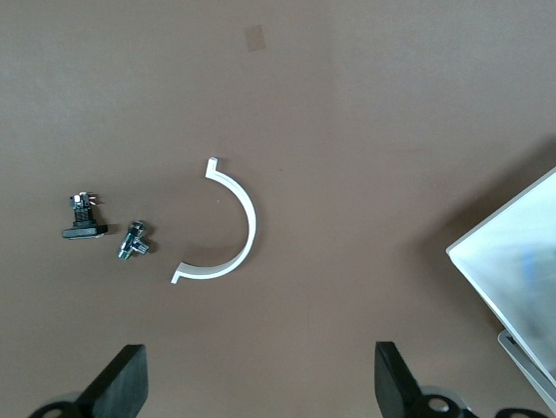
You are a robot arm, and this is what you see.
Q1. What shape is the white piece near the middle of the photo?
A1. A curved arc, like a half ring

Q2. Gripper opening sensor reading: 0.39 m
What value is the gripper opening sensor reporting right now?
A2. 0.39 m

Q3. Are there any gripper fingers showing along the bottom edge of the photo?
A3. Yes, two dark gripper fingers show at the bottom edge.

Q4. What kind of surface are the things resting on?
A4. A plain, flat brownish-grey surface

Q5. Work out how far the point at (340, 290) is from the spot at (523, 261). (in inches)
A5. 10.3 inches

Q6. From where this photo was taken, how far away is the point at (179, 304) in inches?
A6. 23.8 inches

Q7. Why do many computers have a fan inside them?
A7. The fan moves air through the computer to keep its parts from overheating.

